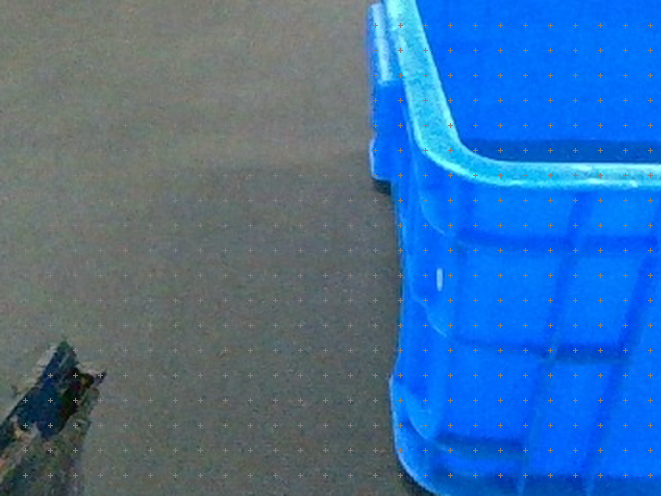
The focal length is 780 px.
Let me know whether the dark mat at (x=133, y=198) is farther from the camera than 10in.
yes
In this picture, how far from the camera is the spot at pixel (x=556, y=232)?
9.8in
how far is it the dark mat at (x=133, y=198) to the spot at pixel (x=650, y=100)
14.9in
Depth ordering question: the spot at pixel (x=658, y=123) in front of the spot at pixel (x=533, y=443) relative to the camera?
no
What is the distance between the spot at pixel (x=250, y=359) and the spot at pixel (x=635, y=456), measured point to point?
7.4in
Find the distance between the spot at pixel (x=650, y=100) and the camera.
22.0in
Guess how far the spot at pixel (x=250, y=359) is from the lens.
16.0in
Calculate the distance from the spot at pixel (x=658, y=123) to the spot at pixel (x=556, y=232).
14.7in
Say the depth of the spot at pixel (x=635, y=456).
12.6in
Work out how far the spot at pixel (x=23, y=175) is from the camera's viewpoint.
22.1in
